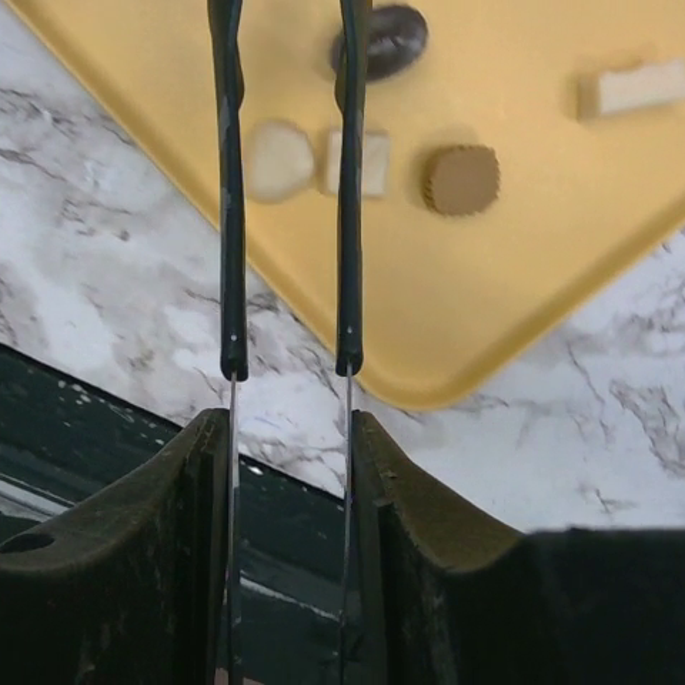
Input: After a quarter turn to the left, which edge would the tan round chocolate at (463,167) be closer to, the top or bottom?
Output: top
Input: If the tan round chocolate at (463,167) were slid left in the camera's view with the gripper held still, would the two get closer?
Output: yes
Input: Moving sideways at a steady speed, the yellow tray at (480,278) would exit the picture slowest by heading which way, right or left?
Output: left
